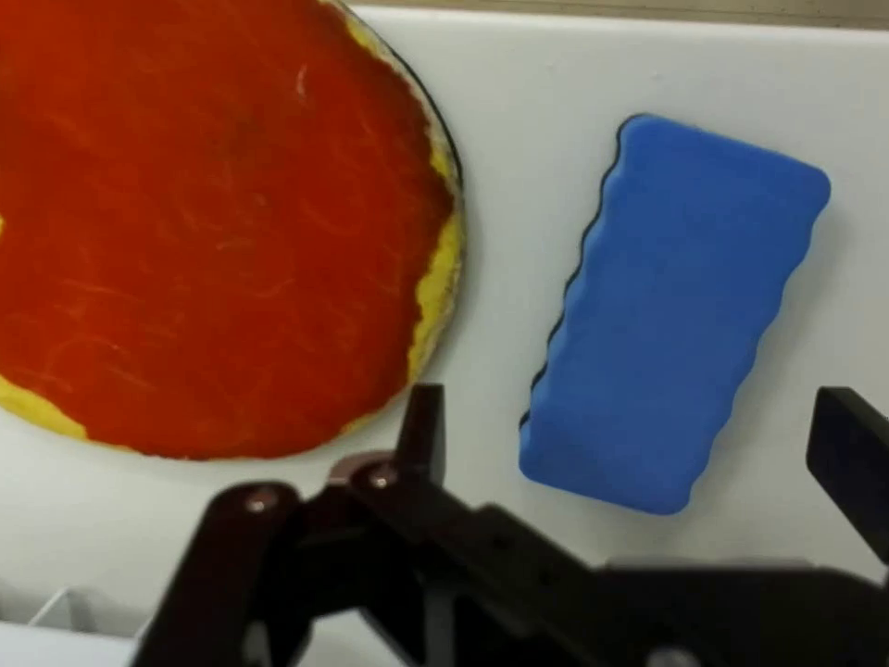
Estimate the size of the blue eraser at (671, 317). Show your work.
Physical size ≈ 11.1 cm
Edges: (609, 501), (732, 139)
Size in the image = √((732 - 609)² + (501 - 139)²) = 382 px
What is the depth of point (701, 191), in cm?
17.1
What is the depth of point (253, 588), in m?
0.088
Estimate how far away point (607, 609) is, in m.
0.076
